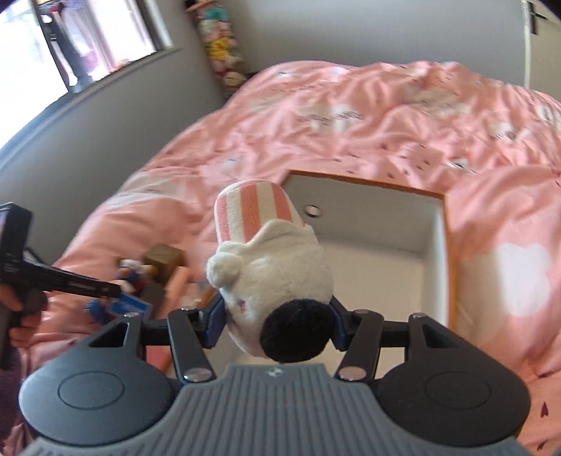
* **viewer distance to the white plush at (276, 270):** 108mm
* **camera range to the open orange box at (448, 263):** 221mm
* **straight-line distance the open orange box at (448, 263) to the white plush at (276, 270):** 206mm
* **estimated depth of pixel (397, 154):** 460mm
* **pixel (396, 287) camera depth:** 324mm
